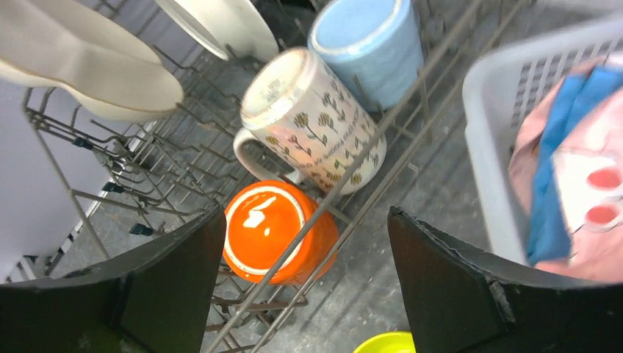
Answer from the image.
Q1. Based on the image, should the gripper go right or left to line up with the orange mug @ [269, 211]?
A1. Left

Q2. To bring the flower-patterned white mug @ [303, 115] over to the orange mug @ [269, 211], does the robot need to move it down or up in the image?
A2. Down

